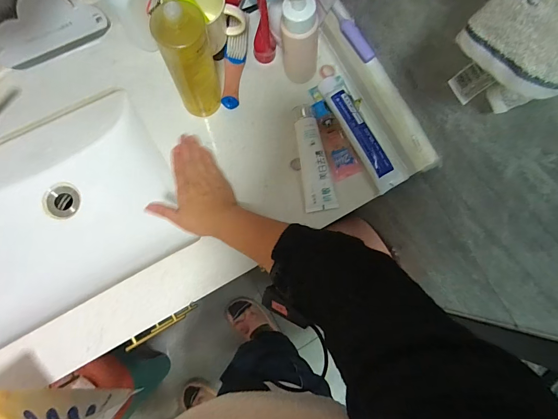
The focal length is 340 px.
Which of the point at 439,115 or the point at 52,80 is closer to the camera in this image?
the point at 439,115

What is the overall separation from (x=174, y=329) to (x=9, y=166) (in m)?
0.821

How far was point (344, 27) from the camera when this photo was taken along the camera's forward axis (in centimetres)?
53.5

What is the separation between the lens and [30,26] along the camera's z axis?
0.508 m

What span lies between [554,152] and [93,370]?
118.2 centimetres

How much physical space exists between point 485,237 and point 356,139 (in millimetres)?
243

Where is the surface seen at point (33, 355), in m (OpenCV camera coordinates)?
(-0.345, 0.204, 0.476)

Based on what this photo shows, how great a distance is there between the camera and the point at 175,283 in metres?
0.512

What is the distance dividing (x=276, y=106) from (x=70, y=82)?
34.7 centimetres

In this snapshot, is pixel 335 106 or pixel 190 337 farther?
pixel 190 337

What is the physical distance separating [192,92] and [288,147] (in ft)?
0.558

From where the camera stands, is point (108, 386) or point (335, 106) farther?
point (108, 386)

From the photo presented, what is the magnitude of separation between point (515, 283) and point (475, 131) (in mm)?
239

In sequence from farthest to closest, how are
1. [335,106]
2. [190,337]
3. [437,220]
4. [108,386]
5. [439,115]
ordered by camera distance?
[190,337] > [108,386] > [437,220] > [335,106] > [439,115]

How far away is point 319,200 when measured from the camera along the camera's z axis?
0.539 meters

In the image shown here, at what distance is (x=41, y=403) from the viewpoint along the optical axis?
0.466 metres

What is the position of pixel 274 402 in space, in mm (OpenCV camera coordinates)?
(-5, 194, 341)

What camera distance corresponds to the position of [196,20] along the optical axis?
1.272 feet

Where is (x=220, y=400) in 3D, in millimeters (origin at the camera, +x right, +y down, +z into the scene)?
(-64, 211, 374)

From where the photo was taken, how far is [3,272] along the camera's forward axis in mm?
617

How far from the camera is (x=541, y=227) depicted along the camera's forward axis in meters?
0.418

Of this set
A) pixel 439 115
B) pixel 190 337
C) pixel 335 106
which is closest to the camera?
pixel 439 115

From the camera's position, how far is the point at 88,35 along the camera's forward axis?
56.2cm
